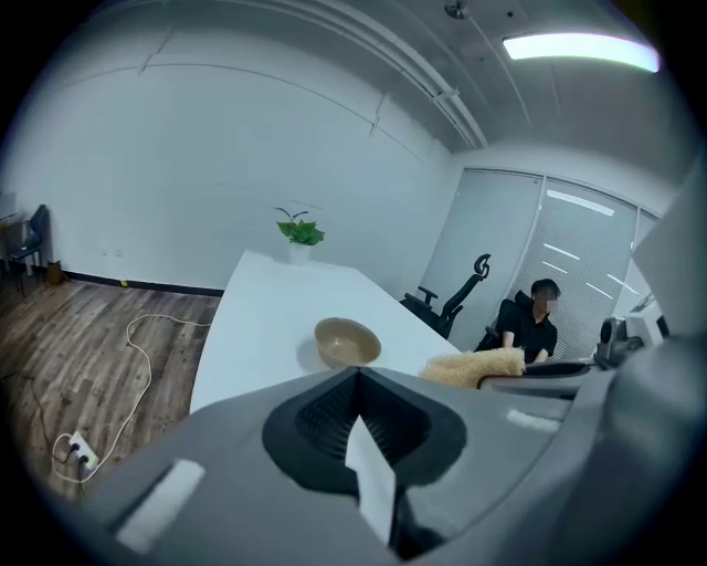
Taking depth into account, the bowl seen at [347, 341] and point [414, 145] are 2.25 metres apart.
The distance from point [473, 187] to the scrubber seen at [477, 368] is 2.40 metres.
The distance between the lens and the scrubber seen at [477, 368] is 0.11 metres.
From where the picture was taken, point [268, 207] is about 1.29 metres away.
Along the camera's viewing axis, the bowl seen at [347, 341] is 0.31 metres out.
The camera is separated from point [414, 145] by 1.56 metres.
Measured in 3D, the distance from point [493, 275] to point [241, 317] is 2.07 metres.
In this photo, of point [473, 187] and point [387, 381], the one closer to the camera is point [387, 381].
